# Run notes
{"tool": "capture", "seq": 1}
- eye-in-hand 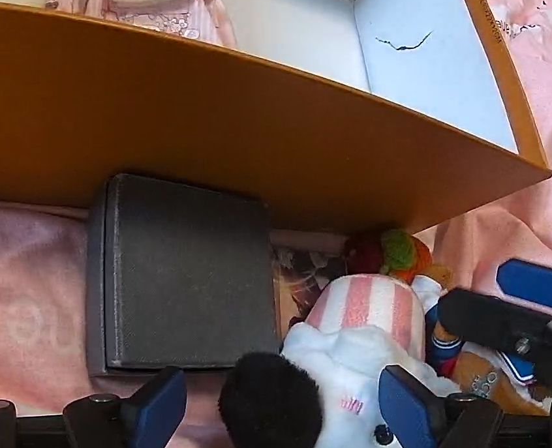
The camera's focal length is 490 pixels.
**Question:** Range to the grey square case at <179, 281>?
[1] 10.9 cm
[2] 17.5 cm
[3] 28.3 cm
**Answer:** [2] 17.5 cm

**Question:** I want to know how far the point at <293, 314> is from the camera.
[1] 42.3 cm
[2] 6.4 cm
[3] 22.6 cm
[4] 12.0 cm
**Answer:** [3] 22.6 cm

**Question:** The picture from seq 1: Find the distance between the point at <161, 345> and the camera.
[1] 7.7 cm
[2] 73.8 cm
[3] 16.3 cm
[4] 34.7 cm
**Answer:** [3] 16.3 cm

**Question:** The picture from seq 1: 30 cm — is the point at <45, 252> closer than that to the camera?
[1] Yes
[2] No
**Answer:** [1] Yes

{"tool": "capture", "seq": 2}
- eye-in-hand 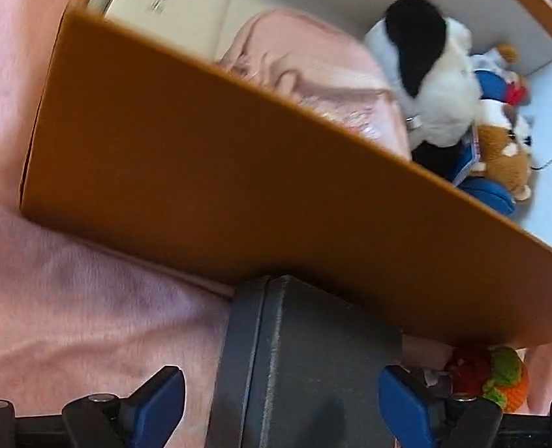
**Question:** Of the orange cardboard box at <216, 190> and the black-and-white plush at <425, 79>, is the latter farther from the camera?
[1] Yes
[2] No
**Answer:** [1] Yes

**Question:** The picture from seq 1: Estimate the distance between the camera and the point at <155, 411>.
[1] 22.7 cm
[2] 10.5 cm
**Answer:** [2] 10.5 cm

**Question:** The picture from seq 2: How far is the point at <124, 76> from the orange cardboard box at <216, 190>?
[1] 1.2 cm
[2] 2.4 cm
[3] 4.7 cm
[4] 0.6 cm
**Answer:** [3] 4.7 cm

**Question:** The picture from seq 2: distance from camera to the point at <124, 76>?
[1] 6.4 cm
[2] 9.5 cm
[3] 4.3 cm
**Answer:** [2] 9.5 cm

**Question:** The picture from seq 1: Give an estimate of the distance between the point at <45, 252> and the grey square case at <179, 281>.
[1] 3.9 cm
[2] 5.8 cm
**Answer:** [2] 5.8 cm

